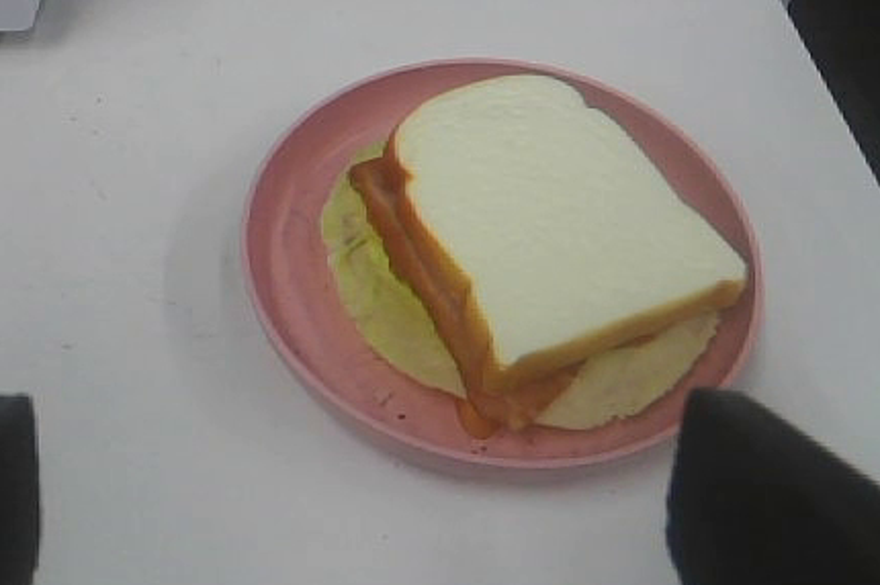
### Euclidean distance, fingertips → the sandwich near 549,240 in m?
0.277 m away.

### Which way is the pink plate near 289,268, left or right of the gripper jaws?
Left, as far as I can tell.

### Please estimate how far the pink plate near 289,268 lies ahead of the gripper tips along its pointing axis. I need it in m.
Roughly 0.286 m ahead of the tips.

